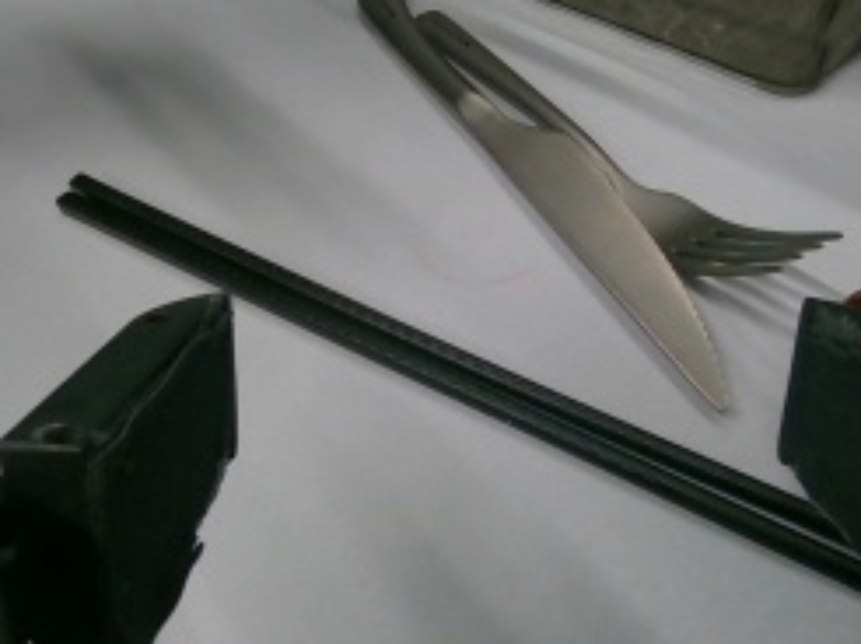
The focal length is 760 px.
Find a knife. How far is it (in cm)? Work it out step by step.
Location: (540, 155)
Edges: (535, 204), (590, 156)
Apparent size = sqrt((590 - 535)^2 + (204 - 156)^2) = 73 px
Real size ≈ 2.1 cm
Depth = focal length * real size / apparent size = 760 * 2.1 / 73 = 21.9 cm
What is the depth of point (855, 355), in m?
0.08
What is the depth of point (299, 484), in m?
0.16
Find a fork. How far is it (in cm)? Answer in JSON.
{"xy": [715, 246], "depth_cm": 18.3}
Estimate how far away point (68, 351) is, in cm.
20.2
